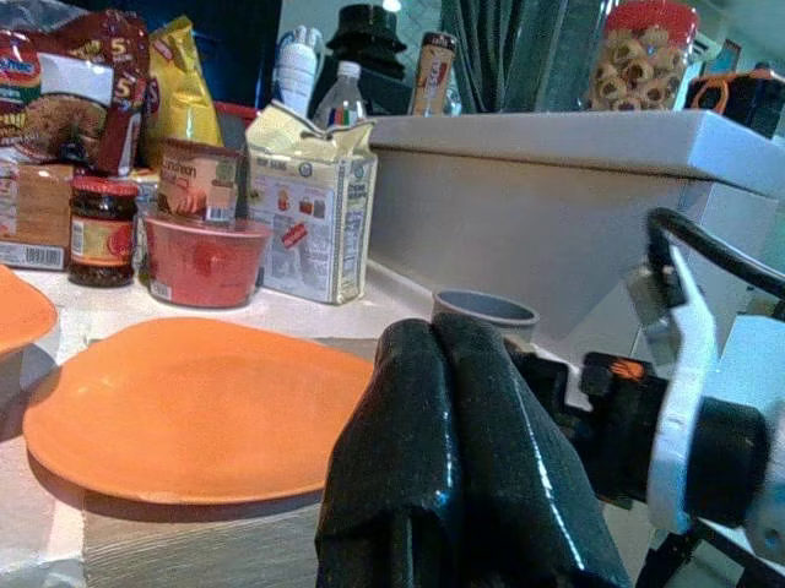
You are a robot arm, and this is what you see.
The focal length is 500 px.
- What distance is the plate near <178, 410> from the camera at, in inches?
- roughly 11.0 in
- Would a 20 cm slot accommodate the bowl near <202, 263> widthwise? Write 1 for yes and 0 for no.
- 1
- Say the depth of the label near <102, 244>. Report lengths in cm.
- roughly 49.3 cm
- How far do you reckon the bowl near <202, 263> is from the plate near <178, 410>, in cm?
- roughly 23.1 cm
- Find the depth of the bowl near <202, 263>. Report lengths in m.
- roughly 0.481 m
